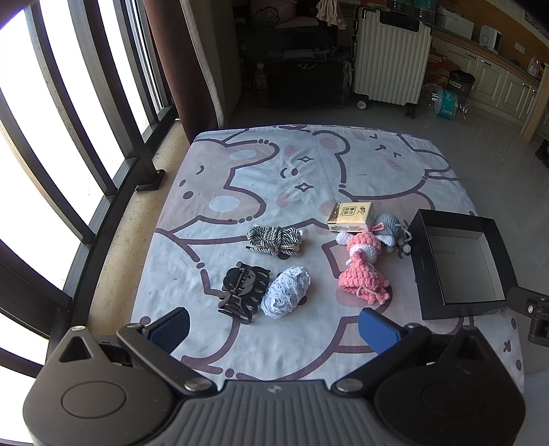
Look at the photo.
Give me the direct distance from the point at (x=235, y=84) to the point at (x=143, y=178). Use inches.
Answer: 24 inches
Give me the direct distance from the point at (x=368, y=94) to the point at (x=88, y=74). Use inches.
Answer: 45 inches
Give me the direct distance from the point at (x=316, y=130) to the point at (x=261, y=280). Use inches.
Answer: 18 inches
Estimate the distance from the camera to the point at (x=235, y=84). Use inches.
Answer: 35 inches
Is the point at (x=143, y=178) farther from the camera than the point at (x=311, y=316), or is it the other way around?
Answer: the point at (x=143, y=178)
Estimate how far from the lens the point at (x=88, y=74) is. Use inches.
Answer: 13 inches
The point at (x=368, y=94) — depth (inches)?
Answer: 39 inches
